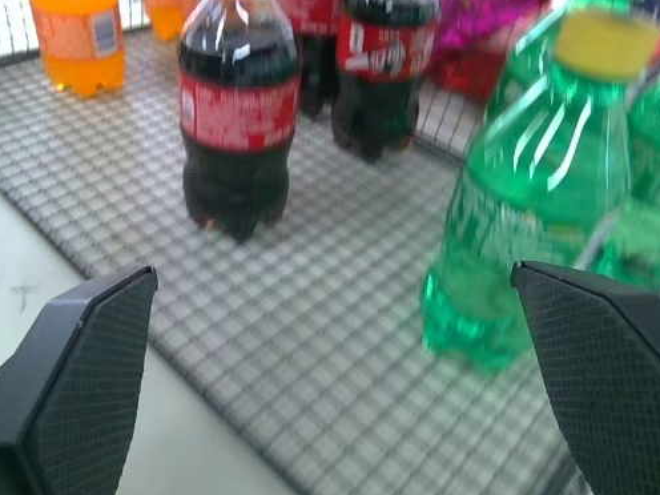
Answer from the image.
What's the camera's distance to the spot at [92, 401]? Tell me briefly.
Roughly 6.8 centimeters.
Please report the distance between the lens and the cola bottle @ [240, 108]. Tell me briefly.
The cola bottle @ [240, 108] sits about 26.2 centimeters away.
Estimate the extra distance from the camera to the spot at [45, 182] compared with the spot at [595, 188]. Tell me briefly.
Looks like 13.8 centimeters.
